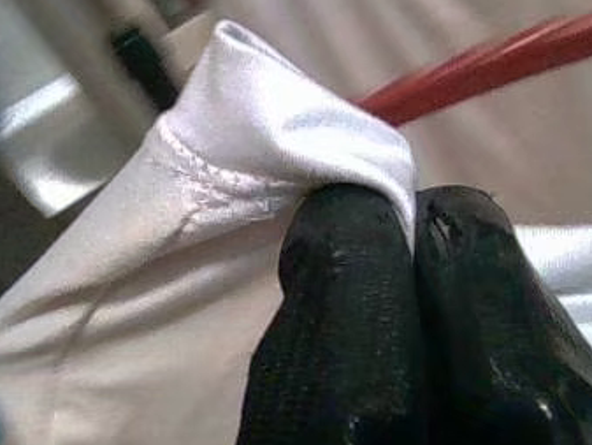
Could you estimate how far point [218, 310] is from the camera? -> 11.7 centimetres
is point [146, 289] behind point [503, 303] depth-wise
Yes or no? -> Yes
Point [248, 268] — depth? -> 10.9 centimetres
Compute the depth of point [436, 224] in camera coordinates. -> 7.9 centimetres
